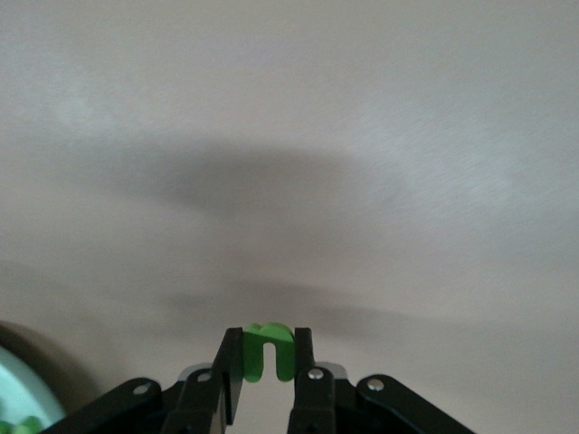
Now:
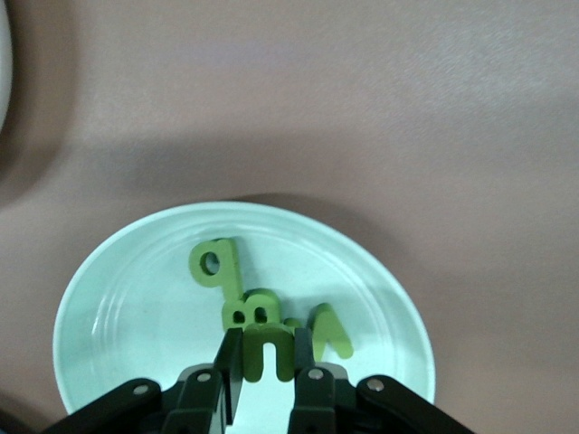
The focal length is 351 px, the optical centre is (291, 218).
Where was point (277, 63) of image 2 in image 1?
[19, 233]
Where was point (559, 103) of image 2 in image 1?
[200, 319]
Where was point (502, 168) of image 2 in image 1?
[160, 352]
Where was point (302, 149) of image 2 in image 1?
[27, 295]
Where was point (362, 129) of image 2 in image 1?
[69, 294]
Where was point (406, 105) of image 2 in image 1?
[100, 288]
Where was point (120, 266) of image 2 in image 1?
out of view
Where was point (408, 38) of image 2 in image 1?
[105, 244]
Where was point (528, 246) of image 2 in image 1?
hidden
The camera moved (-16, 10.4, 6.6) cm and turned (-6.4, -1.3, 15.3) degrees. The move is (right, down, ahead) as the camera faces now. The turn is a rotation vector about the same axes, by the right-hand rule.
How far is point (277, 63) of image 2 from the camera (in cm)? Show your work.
Match in image 1: (19, 233)
Lens distortion: small
Without the rotation = (19, 233) rotated by (6.4, 1.3, -15.3) degrees = (42, 263)
Parallax in x = 42 - 277 = -235 px
Pixels from centre = 42 - 291 = -249 px
Depth = (focal length * move right - pixels from centre * move ahead) / parallax = (351 * (-16) - (-249) * 6.6) / (-235) = (-5616 - (-1643.4)) / (-235) = -3972.6 / (-235) = 16.9 cm
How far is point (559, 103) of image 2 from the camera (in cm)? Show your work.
Match in image 1: (200, 319)
Lens distortion: small
Without the rotation = (200, 319) rotated by (6.4, 1.3, -15.3) degrees = (235, 296)
Parallax in x = 235 - 559 = -324 px
Pixels from centre = 235 - 291 = -56 px
Depth = (focal length * move right - pixels from centre * move ahead) / parallax = (351 * (-16) - (-56) * 6.6) / (-324) = (-5616 - (-369.6)) / (-324) = -5246.4 / (-324) = 16.2 cm
